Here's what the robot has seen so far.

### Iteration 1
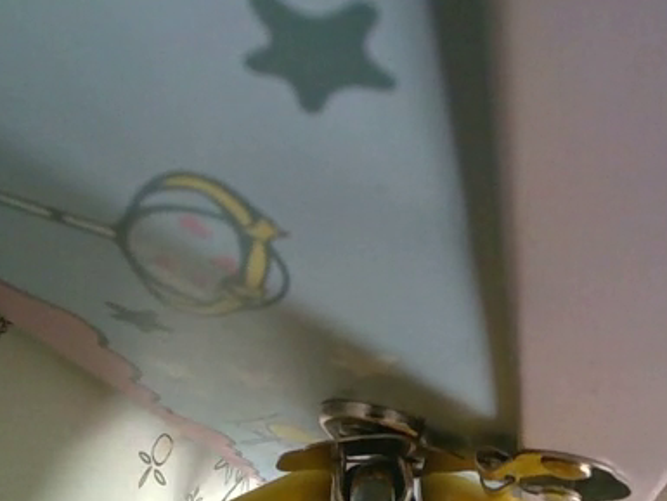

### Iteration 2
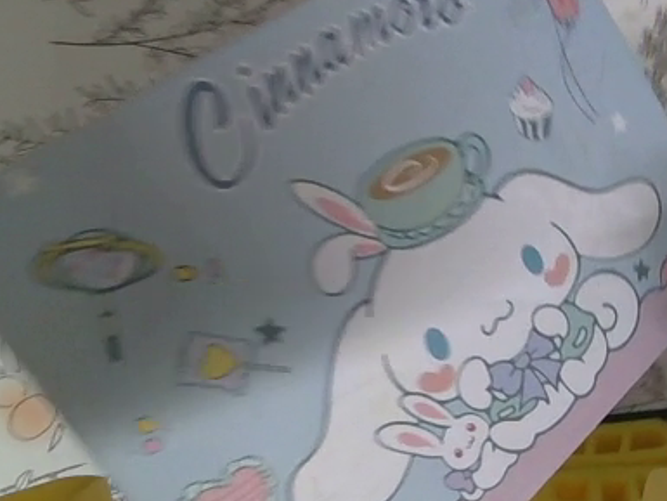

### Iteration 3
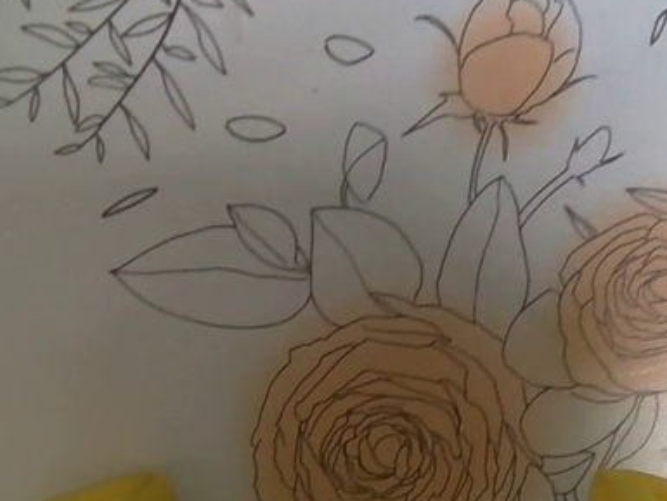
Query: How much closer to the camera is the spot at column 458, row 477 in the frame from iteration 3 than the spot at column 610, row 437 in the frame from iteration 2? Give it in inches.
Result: 4.8 inches
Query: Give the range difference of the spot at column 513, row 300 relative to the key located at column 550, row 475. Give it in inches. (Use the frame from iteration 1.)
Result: -0.9 inches
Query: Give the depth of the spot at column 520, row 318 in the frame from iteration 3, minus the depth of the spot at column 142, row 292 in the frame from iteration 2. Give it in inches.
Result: -1.7 inches
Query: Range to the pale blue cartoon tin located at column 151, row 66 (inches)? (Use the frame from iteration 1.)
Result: 1.9 inches
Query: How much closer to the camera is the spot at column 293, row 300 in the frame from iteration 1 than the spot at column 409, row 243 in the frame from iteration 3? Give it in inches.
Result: 0.9 inches
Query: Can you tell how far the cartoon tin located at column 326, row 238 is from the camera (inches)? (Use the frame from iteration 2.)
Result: 5.9 inches
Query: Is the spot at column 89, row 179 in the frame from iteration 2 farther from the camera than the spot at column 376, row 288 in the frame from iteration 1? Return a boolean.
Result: true
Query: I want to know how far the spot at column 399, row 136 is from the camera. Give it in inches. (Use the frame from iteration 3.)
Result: 3.5 inches
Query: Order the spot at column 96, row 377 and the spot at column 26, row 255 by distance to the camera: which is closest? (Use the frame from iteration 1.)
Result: the spot at column 26, row 255
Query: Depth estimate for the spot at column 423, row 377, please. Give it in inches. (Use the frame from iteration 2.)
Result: 6.1 inches
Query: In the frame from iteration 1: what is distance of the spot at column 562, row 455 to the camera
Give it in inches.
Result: 3.2 inches
